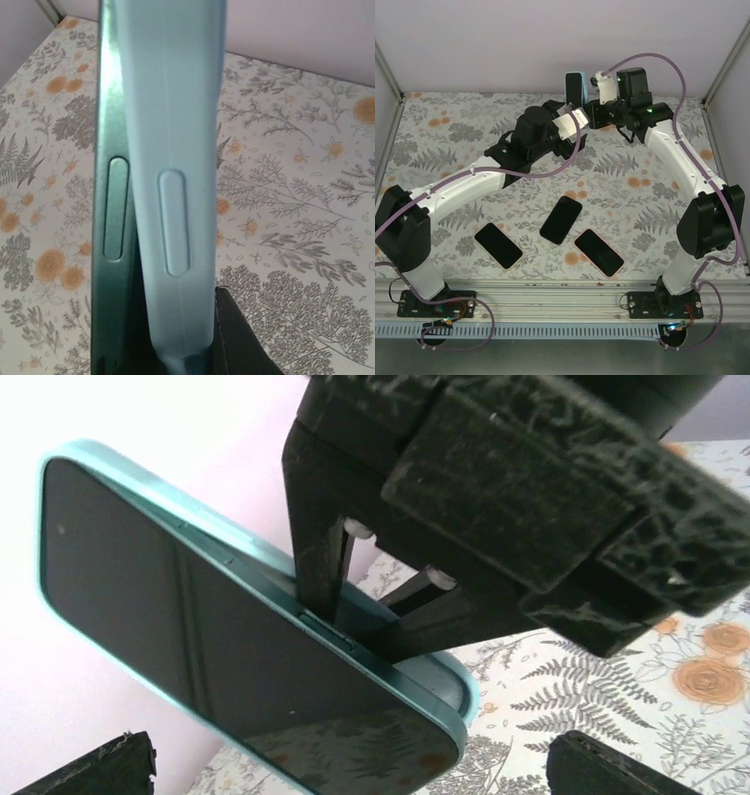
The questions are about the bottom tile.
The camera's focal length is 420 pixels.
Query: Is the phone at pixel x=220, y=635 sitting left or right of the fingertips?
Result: Left, no doubt.
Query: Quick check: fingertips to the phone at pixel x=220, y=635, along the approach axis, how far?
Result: Around 1.5in to go.
